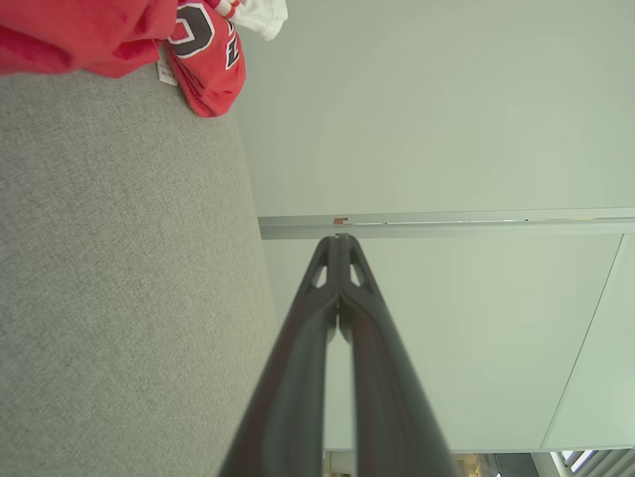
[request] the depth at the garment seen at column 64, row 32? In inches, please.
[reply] 3.4 inches
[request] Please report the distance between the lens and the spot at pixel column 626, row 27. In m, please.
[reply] 0.564 metres
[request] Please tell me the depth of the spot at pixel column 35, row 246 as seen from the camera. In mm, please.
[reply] 153 millimetres
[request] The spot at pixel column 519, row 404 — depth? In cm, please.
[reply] 117.2 centimetres
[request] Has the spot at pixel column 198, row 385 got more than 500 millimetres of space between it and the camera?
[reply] no
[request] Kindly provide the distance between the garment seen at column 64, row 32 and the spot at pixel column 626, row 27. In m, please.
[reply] 0.892 metres
